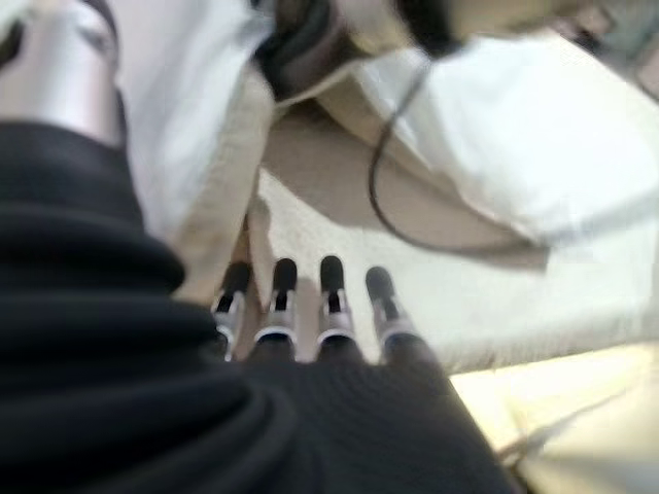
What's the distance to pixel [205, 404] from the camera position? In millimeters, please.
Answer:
It's about 53 millimeters away.
